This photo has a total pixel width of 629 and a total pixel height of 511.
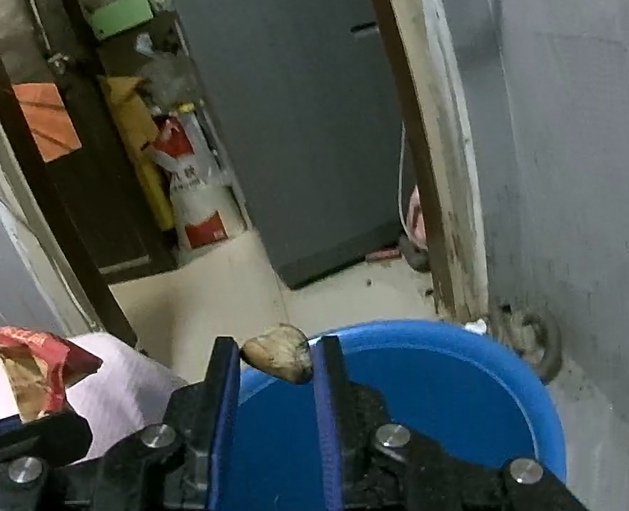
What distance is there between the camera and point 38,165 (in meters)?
0.653

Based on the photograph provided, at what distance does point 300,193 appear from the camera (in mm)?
1063

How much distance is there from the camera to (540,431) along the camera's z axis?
0.213 m

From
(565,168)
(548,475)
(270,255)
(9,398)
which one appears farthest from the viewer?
(270,255)

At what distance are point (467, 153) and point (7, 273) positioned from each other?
807 millimetres

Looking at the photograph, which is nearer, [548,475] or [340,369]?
[548,475]

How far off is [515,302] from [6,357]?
911mm

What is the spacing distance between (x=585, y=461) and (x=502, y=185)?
49.7 centimetres

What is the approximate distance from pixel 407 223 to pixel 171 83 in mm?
988

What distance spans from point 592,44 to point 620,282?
0.331m

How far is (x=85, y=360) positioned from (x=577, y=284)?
727 mm

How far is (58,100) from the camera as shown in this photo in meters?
1.184

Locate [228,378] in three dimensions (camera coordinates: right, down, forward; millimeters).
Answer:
(-20, 29, 100)

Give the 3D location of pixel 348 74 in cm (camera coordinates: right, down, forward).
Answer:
(8.5, -42.2, 96.6)

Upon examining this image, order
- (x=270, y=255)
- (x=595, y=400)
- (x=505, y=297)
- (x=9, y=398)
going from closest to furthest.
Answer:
(x=9, y=398)
(x=595, y=400)
(x=505, y=297)
(x=270, y=255)

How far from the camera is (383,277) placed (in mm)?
1128

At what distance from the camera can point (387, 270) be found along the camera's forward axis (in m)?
1.150

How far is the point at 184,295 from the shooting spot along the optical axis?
4.414 feet

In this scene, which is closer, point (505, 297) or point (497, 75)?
point (497, 75)

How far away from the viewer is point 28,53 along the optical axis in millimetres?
1103

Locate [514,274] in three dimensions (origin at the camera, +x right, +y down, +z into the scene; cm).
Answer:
(40.7, 4.0, 82.4)

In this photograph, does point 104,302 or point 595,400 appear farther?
point 104,302

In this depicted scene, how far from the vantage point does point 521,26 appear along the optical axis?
0.532m
